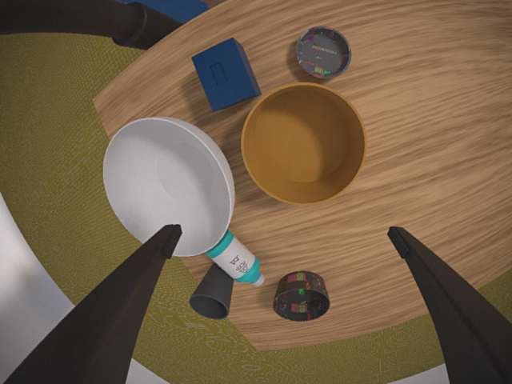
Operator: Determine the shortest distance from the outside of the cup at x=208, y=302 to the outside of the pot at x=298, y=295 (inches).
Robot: 3.5 in
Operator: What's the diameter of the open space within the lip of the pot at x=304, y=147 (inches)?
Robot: 6.3 in
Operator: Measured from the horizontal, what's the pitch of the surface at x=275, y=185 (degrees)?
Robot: 88°
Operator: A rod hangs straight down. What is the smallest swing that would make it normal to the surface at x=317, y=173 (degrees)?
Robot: 0°
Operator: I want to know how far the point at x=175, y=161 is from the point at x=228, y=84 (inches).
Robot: 7.3 in
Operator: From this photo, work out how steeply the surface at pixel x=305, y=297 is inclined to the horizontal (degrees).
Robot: 0°
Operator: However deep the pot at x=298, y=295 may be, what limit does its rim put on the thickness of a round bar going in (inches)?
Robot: 4.7 in
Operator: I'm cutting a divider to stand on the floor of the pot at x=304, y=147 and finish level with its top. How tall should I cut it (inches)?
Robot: 2.8 in
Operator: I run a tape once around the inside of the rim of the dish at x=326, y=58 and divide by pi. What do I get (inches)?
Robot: 2.9 in
